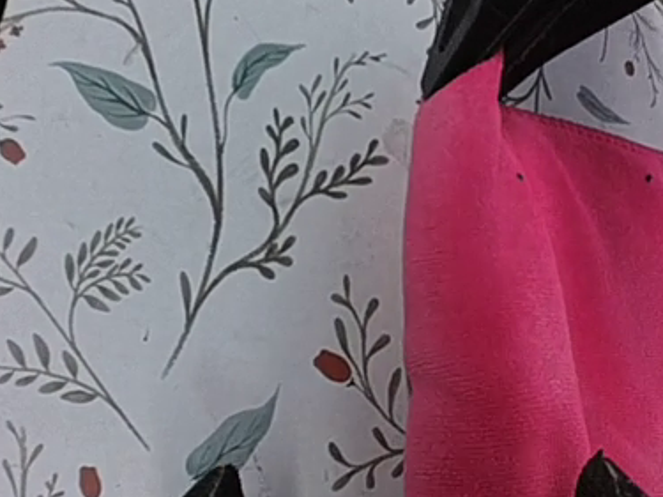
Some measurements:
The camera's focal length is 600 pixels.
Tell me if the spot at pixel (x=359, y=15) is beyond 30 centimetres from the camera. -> no
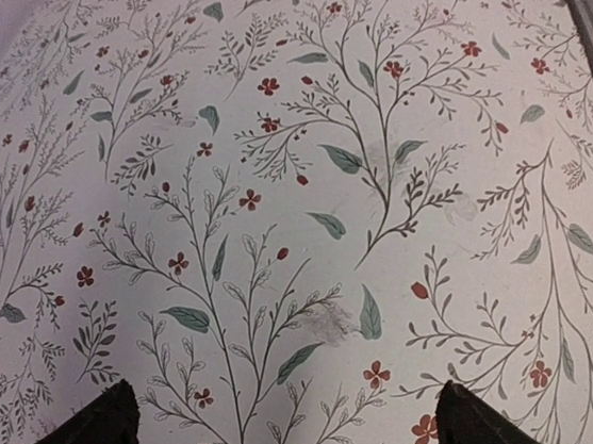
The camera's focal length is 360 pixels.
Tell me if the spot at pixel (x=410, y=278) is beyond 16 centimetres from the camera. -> yes
